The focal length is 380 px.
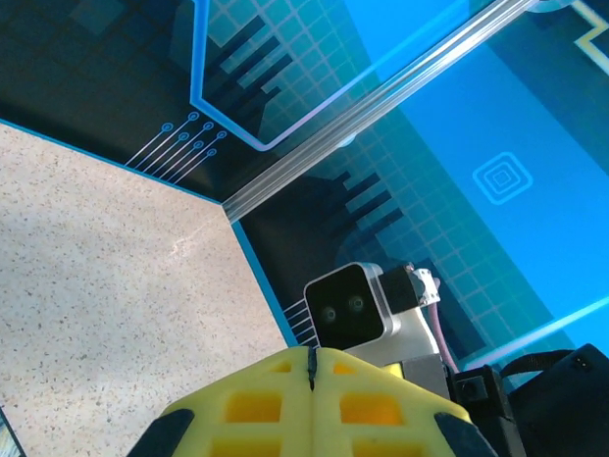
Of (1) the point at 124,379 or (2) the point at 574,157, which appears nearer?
(1) the point at 124,379

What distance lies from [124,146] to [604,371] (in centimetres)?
60.6

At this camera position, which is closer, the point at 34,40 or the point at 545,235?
the point at 34,40

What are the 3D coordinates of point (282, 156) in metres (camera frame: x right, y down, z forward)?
(-0.045, -0.151, 0.802)

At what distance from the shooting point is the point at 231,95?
0.596 metres

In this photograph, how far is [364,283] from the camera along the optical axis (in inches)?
7.87

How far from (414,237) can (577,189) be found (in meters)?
0.268

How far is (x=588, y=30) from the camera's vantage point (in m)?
0.635

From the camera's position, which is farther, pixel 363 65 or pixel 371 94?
pixel 371 94

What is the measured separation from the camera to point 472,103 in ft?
2.286

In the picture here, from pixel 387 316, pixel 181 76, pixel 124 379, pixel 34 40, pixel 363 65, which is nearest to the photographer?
pixel 387 316

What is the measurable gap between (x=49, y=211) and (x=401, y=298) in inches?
15.59

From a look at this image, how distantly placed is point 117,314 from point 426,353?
1.124ft

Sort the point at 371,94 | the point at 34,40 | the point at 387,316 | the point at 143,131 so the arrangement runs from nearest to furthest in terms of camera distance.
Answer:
the point at 387,316, the point at 34,40, the point at 143,131, the point at 371,94

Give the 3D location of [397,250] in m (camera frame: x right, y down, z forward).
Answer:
(0.174, 0.041, 0.712)

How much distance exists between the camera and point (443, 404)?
0.063 m

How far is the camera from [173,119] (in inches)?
22.74

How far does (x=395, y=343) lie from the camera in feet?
0.647

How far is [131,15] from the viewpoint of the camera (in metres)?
0.424

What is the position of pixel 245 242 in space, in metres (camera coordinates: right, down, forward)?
(-0.126, 0.031, 0.823)

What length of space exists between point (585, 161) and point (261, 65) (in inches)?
21.18

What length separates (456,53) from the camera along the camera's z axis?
708 mm

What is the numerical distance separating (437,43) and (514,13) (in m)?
0.139
